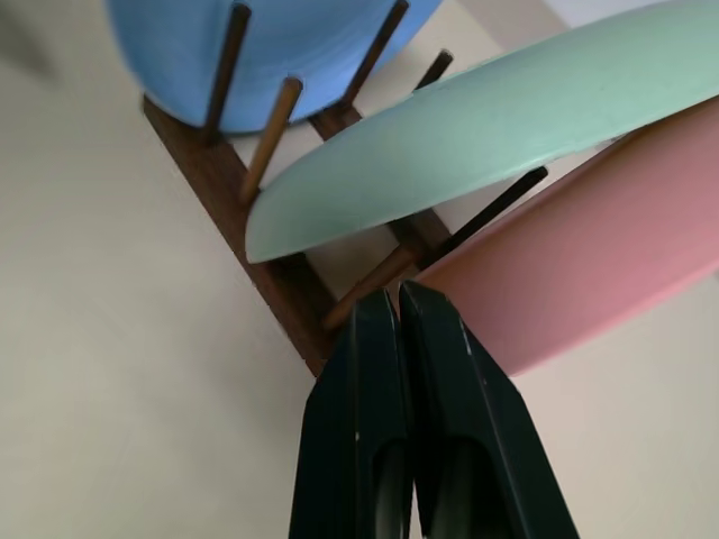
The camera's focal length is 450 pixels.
### Which of the two, the surface at (183, 338) or the surface at (647, 215), is further from the camera?
surface at (183, 338)

### The surface at (382, 113) is how far from the camera, in cm? Digits only.
10.7

### I'd like the distance from the camera to the surface at (560, 215). Use cm. Digits only.
10.9

### Is the surface at (538, 222) less than 28 centimetres from the camera?
yep

### I need to know if the surface at (394, 190) is closer than 7.8 centimetres to the camera.
nope

### How far is it from the surface at (183, 338) over to the surface at (382, 113), in cm? Digits only.
14.3

